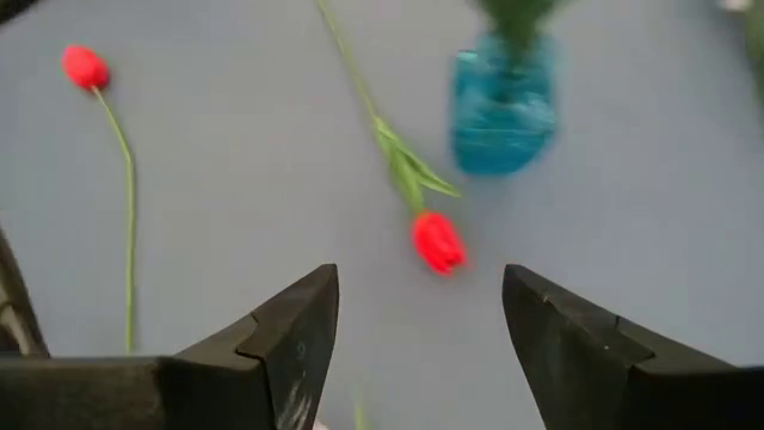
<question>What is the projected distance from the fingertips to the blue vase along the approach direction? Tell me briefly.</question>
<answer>158 millimeters in the pointing direction.</answer>
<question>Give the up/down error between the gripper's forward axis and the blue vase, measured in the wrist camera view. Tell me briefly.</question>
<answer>Should be 33 millimeters up.</answer>
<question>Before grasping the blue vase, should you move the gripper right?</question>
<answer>yes</answer>
